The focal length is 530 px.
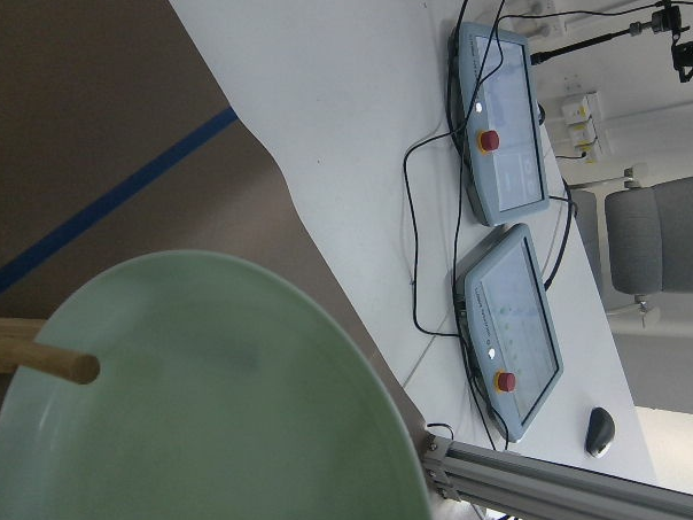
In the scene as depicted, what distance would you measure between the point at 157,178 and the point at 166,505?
214mm

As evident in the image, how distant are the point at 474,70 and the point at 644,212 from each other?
1.566 metres

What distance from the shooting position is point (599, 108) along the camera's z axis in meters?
2.226

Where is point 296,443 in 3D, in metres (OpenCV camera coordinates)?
(-0.017, 0.063, 0.183)

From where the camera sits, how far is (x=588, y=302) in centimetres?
115.0

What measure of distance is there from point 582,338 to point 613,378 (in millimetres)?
213

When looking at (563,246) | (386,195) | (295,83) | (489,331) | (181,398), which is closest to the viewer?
(181,398)

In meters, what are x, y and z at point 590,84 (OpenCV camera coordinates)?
(1.001, -0.721, 2.183)

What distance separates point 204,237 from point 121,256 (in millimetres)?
59

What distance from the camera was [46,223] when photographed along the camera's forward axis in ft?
0.987

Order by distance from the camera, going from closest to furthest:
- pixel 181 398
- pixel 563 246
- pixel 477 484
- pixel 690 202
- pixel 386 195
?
pixel 181 398 < pixel 477 484 < pixel 386 195 < pixel 563 246 < pixel 690 202

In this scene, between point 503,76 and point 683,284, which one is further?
point 683,284

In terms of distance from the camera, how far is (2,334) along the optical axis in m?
0.215

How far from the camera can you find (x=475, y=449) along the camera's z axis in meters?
0.508

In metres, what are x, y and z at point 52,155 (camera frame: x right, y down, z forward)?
(-0.167, -0.059, 0.304)

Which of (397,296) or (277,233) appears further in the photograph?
(397,296)

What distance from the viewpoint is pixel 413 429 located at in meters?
0.520

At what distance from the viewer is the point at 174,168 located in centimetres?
35.6

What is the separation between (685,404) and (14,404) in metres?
2.499

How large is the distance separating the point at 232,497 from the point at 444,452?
36.8cm

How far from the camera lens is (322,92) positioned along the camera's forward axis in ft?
1.959

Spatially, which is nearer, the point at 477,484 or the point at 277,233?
the point at 277,233

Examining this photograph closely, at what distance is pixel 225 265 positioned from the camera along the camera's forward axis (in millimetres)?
179
